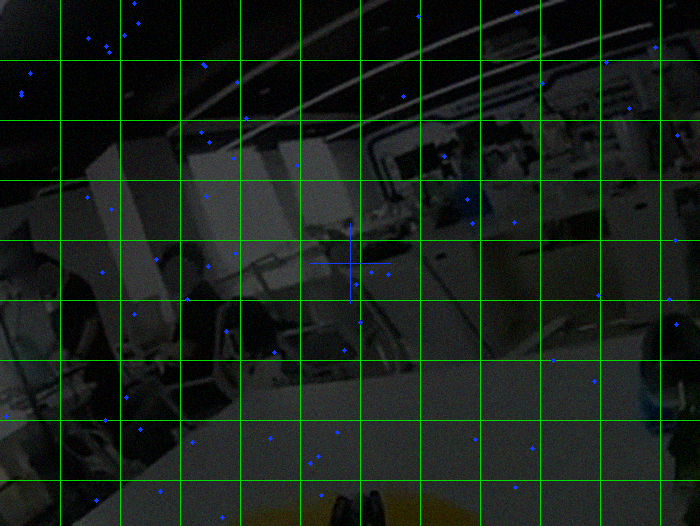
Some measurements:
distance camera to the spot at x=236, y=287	342 cm
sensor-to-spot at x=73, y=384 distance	226 cm
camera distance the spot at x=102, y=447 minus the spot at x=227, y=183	-327 cm
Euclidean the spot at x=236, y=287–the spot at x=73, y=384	146 cm
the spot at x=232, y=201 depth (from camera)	548 cm
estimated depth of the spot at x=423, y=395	95 cm
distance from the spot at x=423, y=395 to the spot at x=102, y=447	215 cm
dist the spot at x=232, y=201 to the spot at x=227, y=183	23 cm
